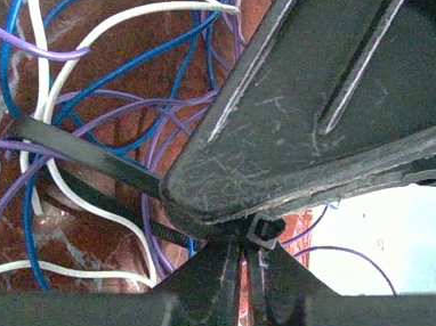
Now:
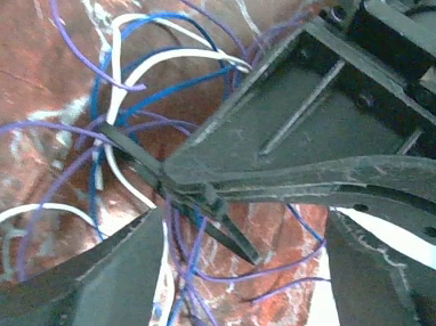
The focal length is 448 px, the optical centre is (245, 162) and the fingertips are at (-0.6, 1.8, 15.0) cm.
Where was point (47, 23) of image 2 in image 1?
out of view
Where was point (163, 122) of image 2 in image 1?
[133, 105]
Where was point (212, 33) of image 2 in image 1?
out of view
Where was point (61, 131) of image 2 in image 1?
out of view
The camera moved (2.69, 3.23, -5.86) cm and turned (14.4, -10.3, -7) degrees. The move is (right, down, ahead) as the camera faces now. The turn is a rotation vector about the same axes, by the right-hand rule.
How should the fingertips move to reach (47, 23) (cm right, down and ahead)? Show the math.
Match in image 1: out of view, so can't triangulate
Depth: about 18.2 cm
Right of the camera = (x - centre x) * depth / focal length = (47 - 245) * 18.2 / 448 = -8.0 cm
Down from the camera = (y - centre y) * depth / focal length = (23 - 162) * 18.2 / 448 = -5.6 cm
Offset = (right, down, depth) - fingertips = (-8.0, -5.6, 18.2) - (-0.6, 1.8, 15.0) = (-7.4, -7.4, 3.2) cm
Between the fingers? no
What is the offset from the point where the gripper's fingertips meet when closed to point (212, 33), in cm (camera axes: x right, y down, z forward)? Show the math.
Match in image 1: out of view, so can't triangulate
Depth: about 24.4 cm
Right of the camera = (x - centre x) * depth / focal length = (212 - 245) * 24.4 / 448 = -1.8 cm
Down from the camera = (y - centre y) * depth / focal length = (33 - 162) * 24.4 / 448 = -7.0 cm
Offset = (right, down, depth) - fingertips = (-1.8, -7.0, 24.4) - (-0.6, 1.8, 15.0) = (-1.2, -8.8, 9.4) cm
Between the fingers? no
